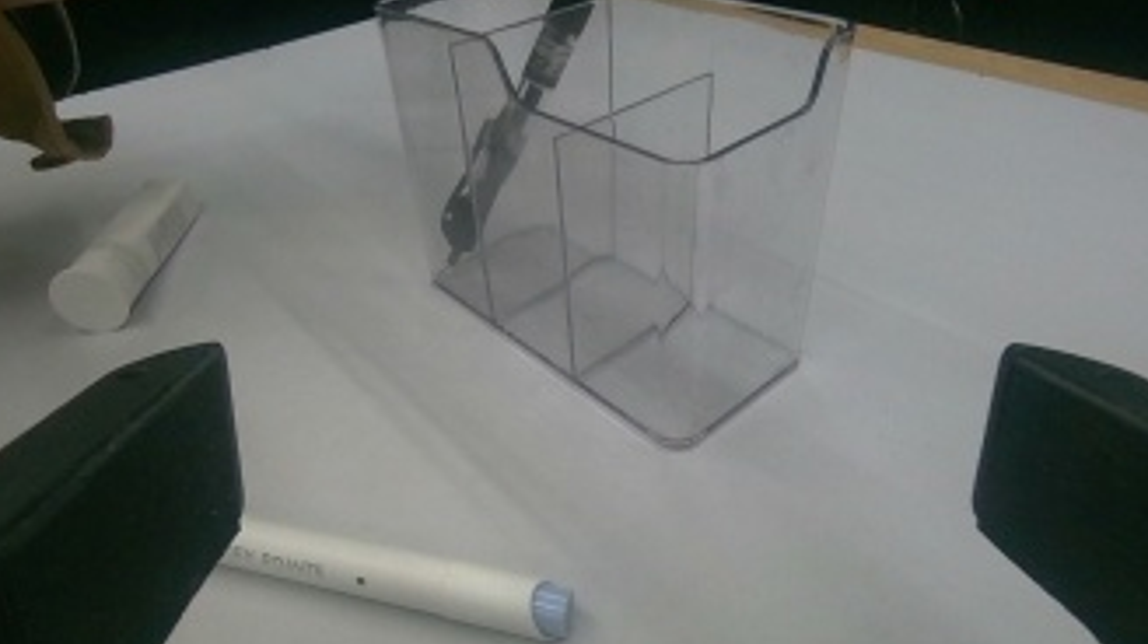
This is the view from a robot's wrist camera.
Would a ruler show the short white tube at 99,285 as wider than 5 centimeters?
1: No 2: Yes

1

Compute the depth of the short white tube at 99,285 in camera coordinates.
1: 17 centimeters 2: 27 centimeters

2

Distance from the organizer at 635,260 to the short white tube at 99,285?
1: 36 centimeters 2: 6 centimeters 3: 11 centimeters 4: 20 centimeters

4

